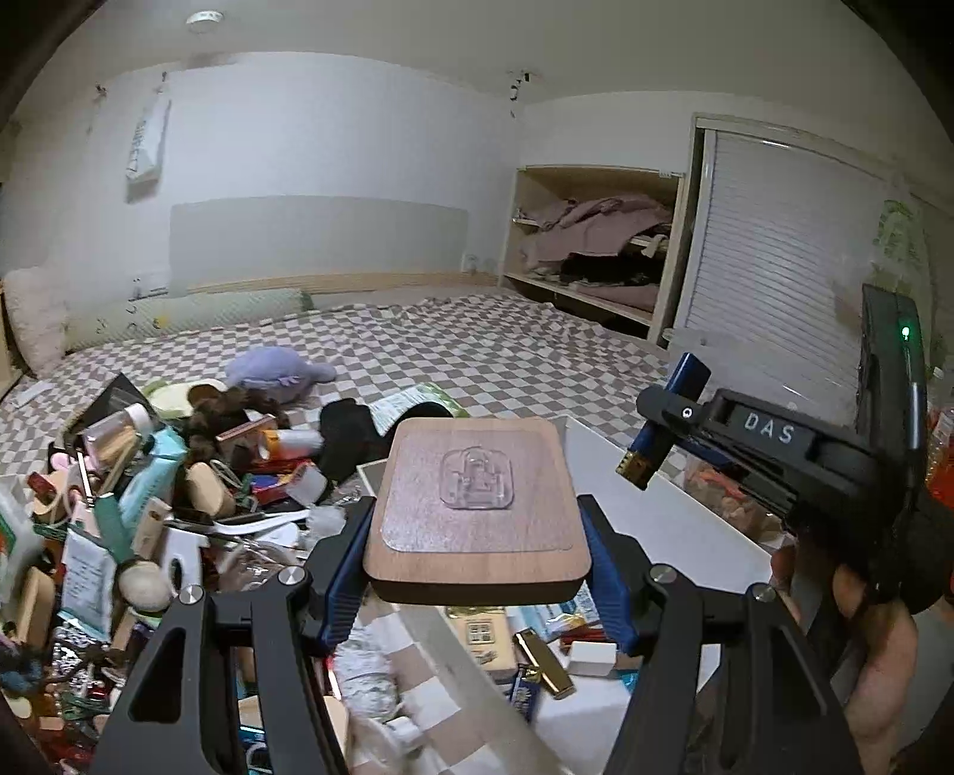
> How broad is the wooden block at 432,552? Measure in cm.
Close to 6.2 centimeters.
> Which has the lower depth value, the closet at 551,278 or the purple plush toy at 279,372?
The purple plush toy is nearer.
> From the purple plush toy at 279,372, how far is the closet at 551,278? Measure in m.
Close to 1.215 meters.
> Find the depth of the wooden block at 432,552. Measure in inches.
The camera is 3.7 inches from the wooden block at 432,552.
